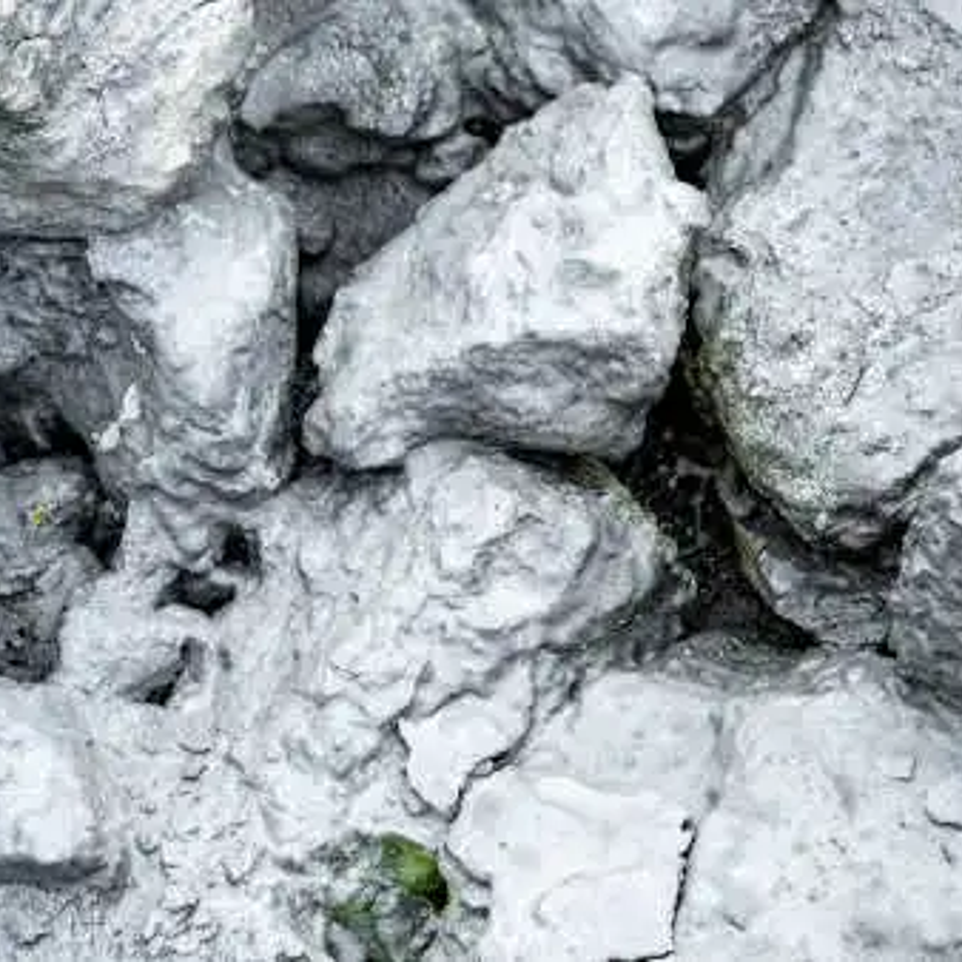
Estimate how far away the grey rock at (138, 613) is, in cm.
250.2
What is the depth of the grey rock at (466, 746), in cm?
231.2
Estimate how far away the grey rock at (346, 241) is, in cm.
267.4
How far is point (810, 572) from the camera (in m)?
2.424
